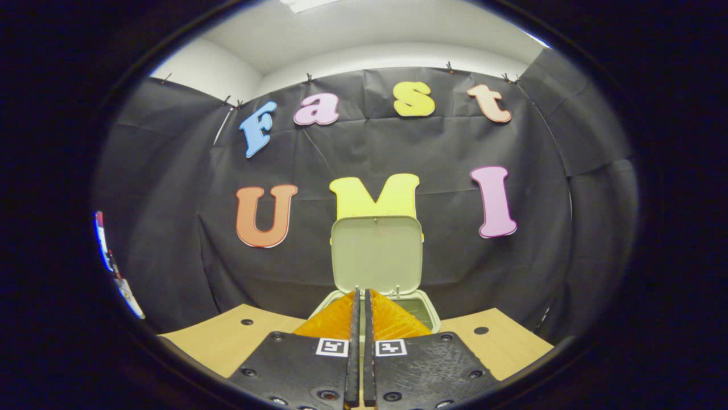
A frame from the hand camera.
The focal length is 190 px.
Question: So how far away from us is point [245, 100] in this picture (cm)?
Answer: About 78.8 cm.

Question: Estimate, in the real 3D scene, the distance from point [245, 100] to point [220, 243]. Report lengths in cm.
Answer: About 104.4 cm.

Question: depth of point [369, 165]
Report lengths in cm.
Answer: About 69.4 cm.

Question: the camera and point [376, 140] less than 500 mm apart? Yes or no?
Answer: No.

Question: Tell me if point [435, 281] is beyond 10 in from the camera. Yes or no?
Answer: Yes.

